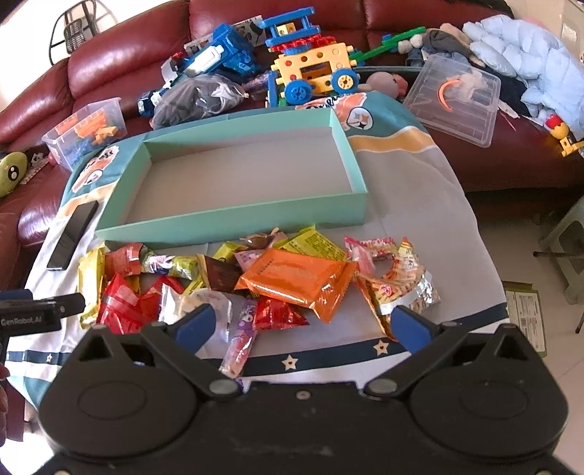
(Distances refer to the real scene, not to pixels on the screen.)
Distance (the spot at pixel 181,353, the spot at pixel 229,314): 20.2 cm
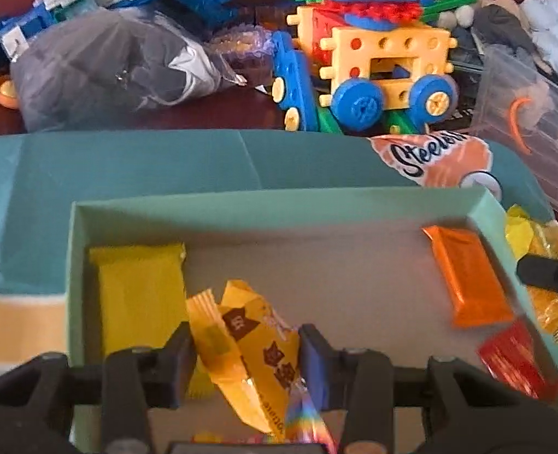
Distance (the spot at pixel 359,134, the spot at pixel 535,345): 34.1 cm
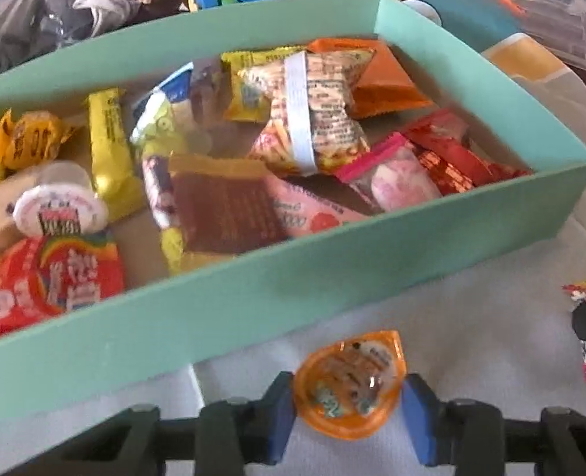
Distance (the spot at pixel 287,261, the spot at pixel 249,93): 15.8 cm
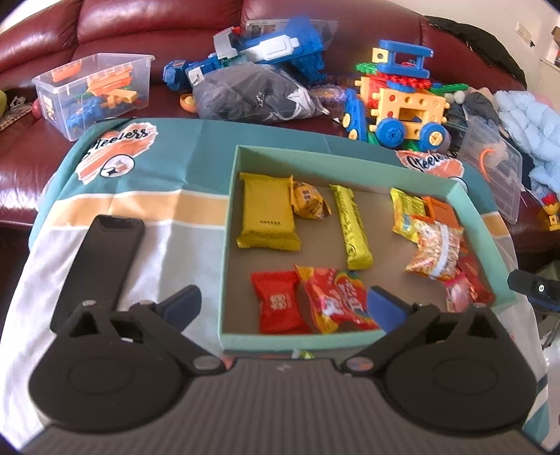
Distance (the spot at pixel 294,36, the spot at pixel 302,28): 3.1 cm
